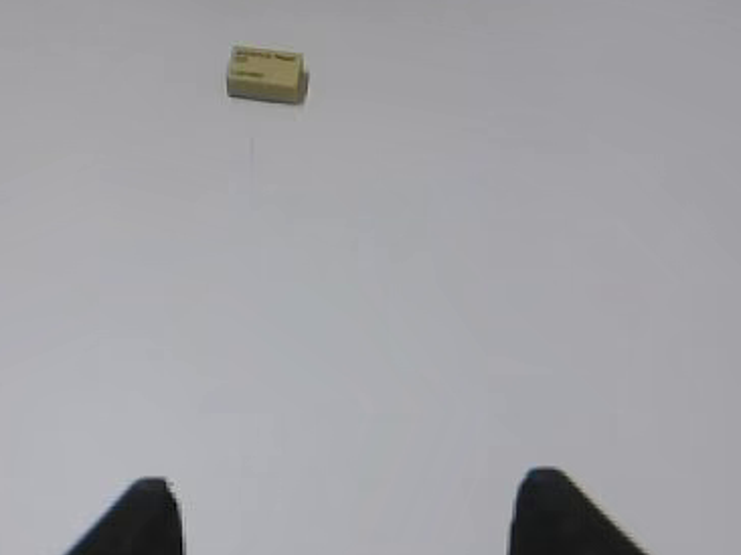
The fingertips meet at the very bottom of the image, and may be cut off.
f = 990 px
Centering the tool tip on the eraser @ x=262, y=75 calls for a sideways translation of 1.3 in left.
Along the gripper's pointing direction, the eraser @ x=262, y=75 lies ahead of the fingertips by 13.6 in.
